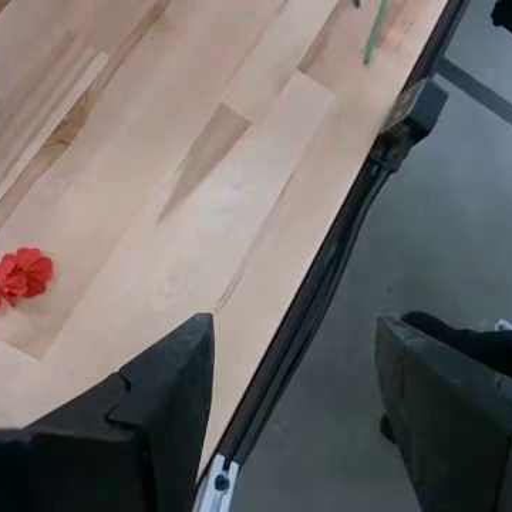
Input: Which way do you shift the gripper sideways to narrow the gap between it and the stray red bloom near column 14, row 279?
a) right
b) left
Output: b
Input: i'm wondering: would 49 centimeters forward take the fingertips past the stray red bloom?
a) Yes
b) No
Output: a
